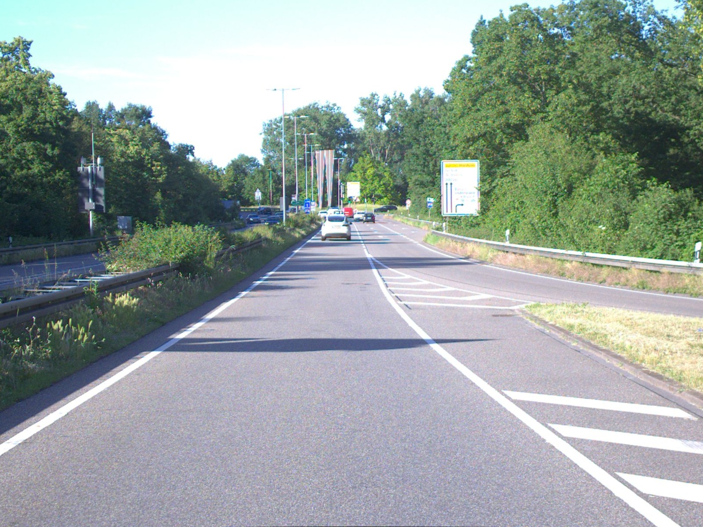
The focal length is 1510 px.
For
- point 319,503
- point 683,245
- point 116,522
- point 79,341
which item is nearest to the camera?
point 116,522

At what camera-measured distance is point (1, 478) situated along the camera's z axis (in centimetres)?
939

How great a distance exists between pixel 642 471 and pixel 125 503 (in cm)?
344

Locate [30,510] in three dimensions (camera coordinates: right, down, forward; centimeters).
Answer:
(-178, 136, 834)

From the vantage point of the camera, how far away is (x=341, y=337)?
70.9 ft

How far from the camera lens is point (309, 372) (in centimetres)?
1638

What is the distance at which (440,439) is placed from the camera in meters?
11.4

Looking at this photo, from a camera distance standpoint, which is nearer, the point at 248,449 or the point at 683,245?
the point at 248,449

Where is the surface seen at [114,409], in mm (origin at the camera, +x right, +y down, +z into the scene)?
(-2054, 1260, 13057)

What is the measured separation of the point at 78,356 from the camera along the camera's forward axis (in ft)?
56.0

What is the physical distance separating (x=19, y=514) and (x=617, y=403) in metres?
6.83

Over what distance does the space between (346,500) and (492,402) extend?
5.23 m

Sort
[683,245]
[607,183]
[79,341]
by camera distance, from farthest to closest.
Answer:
[607,183], [683,245], [79,341]

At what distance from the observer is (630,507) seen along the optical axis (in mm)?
8540

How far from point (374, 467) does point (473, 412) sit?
3176mm

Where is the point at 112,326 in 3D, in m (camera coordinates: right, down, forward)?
(-3.23, 0.84, 20.34)

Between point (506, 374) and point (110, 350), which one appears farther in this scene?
point (110, 350)

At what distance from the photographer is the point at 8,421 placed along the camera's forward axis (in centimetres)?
1221

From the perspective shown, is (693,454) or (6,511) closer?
(6,511)

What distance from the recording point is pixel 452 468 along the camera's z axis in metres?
9.95

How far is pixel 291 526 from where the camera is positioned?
7.89 m

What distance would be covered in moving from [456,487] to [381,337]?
41.1 ft

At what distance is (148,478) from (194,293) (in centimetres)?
2032
